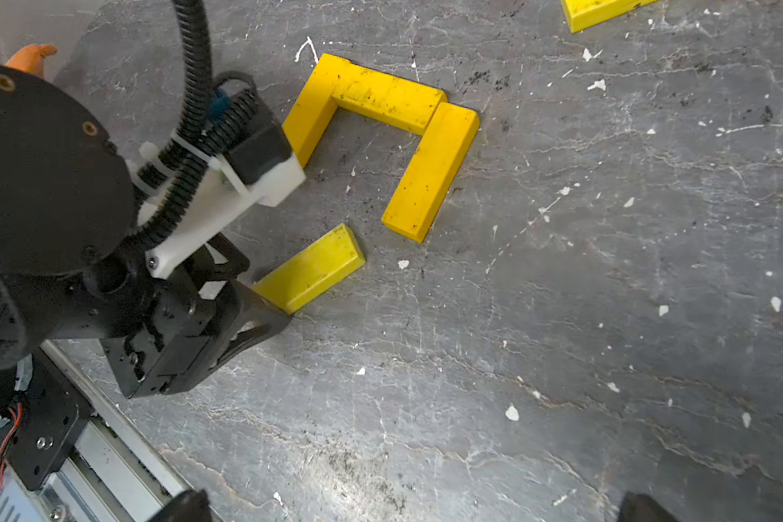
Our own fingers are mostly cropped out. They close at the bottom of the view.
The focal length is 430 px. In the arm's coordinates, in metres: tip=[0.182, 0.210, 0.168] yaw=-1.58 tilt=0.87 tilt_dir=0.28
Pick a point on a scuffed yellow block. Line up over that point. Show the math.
Scuffed yellow block: pixel (311, 272)
Spot straight below the gripper: (514, 469)
Gap right in the image ≈ -0.131 m
Gap up in the image ≈ 0.116 m
Image right, in the arm's axes = (cos(yaw), sin(yaw)) = (cos(-1.58), sin(-1.58)) = (-0.009, -1.000)
Image up, in the arm's axes = (-sin(yaw), cos(yaw)) = (1.000, -0.009)
Move = gap right × image right + gap up × image up = -0.131 × (-0.009, -1.000) + 0.116 × (1.000, -0.009) = (0.117, 0.130) m
Target = tip + move = (0.182, 0.210) + (0.117, 0.130) = (0.299, 0.340) m
Length of the move = √(0.117² + 0.130²) = 0.175 m
Lined up to begin with (within 0.02 m)? 0.175 ≥ 0.02, so no
